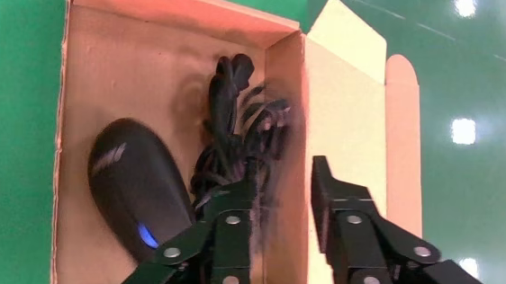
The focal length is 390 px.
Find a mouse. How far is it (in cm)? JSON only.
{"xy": [139, 190], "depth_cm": 24.7}
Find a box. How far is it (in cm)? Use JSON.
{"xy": [149, 33], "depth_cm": 30.5}
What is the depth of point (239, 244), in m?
0.100
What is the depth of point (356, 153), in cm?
41.7
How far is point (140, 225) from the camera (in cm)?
24.7
